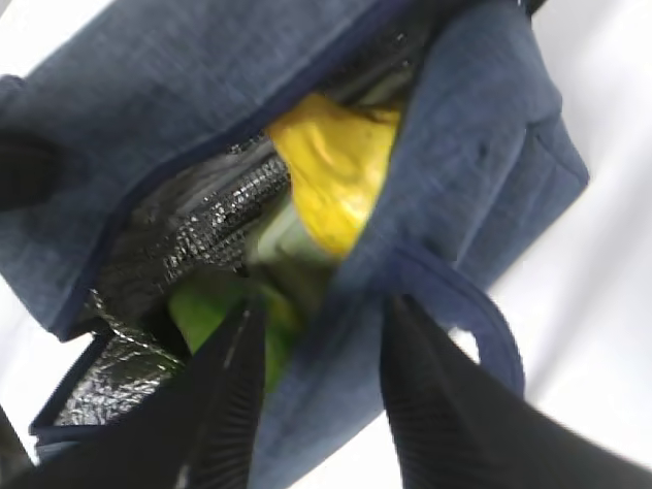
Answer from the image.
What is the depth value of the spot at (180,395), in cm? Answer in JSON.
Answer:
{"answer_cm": 7.8}
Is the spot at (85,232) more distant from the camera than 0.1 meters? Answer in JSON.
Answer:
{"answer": true}
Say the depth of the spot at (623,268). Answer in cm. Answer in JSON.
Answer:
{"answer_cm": 25.2}
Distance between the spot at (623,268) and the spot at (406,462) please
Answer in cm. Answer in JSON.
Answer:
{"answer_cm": 20.4}
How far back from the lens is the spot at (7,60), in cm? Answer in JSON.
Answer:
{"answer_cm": 49.8}
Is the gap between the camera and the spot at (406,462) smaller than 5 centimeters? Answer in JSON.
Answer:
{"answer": false}
